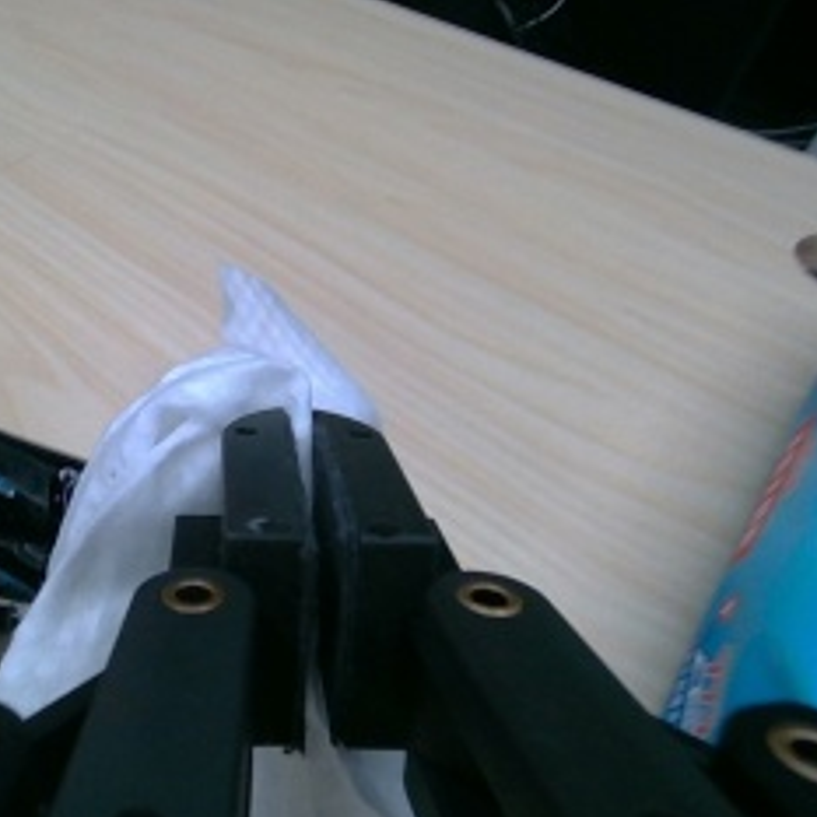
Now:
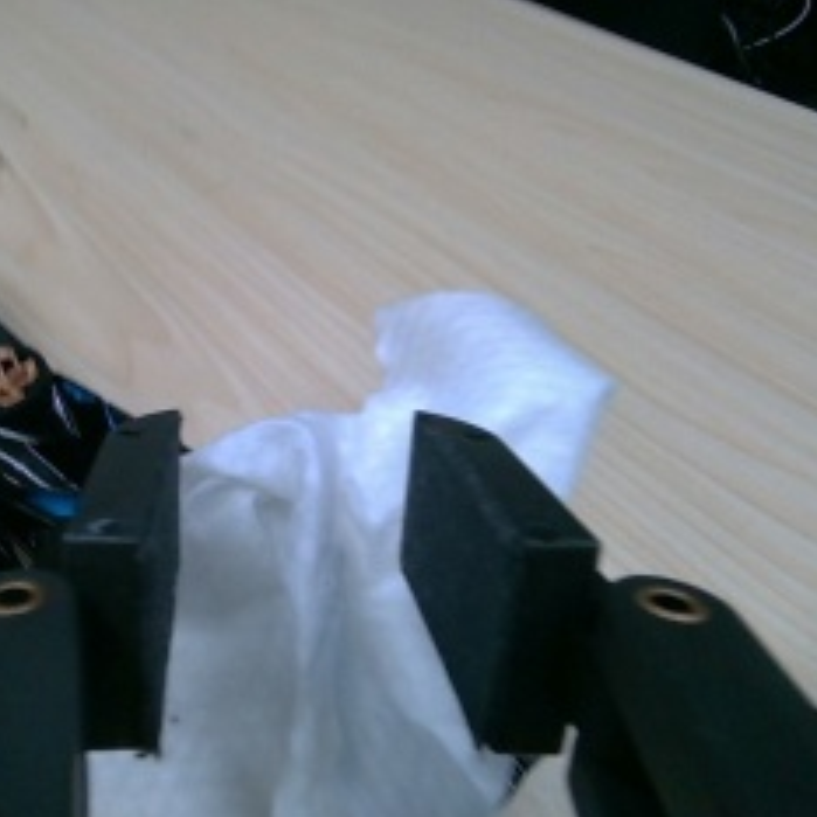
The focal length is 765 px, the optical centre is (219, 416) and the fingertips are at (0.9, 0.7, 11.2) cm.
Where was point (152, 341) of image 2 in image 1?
out of view
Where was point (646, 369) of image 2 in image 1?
[445, 305]
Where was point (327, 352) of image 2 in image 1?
[144, 318]
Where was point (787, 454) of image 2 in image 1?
[569, 368]
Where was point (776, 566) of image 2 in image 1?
[568, 469]
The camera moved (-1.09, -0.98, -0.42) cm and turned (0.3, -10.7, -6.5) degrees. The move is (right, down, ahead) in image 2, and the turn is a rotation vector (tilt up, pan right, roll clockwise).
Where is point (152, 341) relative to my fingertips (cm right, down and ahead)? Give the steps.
In image 1: out of view, so can't triangulate
Estimated depth: about 26.2 cm
Right of the camera = (x - centre x) * depth / focal length = (152 - 219) * 26.2 / 765 = -2.3 cm
Down from the camera = (y - centre y) * depth / focal length = (341 - 416) * 26.2 / 765 = -2.6 cm
From the fingertips = (right, down, depth) - fingertips = (-2.3, -2.6, 26.2) - (0.9, 0.7, 11.2) = (-3.2, -3.3, 15.0) cm
Would the fingertips close on that exact spot? no
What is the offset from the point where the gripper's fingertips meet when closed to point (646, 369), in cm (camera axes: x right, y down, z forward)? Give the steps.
In image 1: (445, 305)
Lens distortion: small
Corrected for the turn = (445, 305) rotated by (-0.3, 10.7, 6.5) degrees = (623, 337)
Disparity in y = 337 - 369 = -32 px
Pixels from centre = 337 - 416 = -79 px
Depth = (focal length * move down - pixels from centre * move ahead) / disparity = (765 * (-0.98) - (-79) * (-0.42)) / (-32) = (-749.7 - 33.18) / (-32) = -782.88 / (-32) = 24.5 cm
Right of the camera = (x - centre x) * depth / focal length = (646 - 219) * 24.5 / 765 = 13.7 cm
Down from the camera = (y - centre y) * depth / focal length = (369 - 416) * 24.5 / 765 = -1.5 cm
From the fingertips = (right, down, depth) - fingertips = (13.7, -1.5, 24.5) - (0.9, 0.7, 11.2) = (12.8, -2.2, 13.3) cm
Would the fingertips close on that exact spot? no
